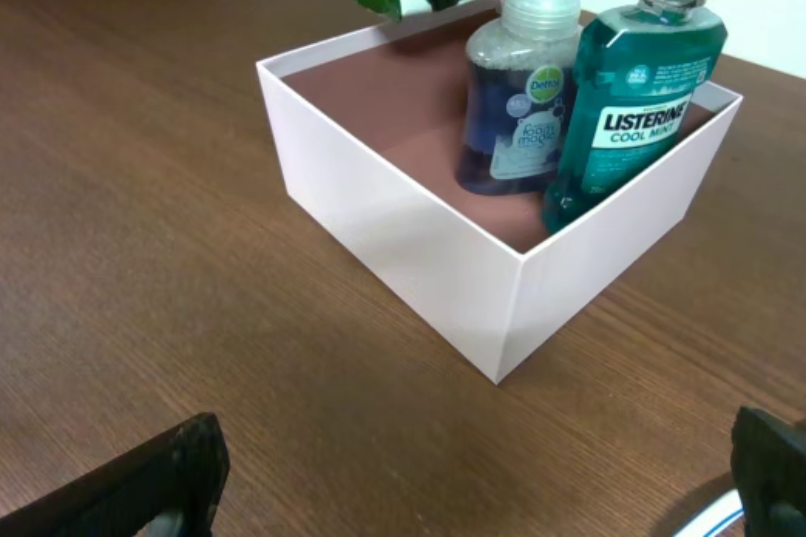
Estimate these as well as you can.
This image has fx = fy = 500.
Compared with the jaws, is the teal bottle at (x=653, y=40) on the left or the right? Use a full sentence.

The teal bottle lies to the gripper's right.

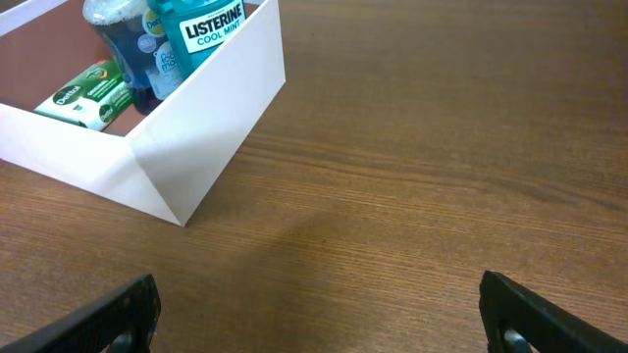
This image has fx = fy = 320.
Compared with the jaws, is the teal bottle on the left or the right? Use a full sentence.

The teal bottle lies to the gripper's left.

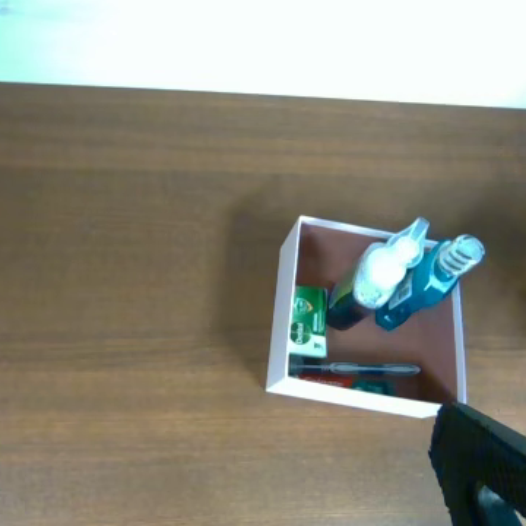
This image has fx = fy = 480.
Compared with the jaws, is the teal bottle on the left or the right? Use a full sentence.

The teal bottle lies to the gripper's right.

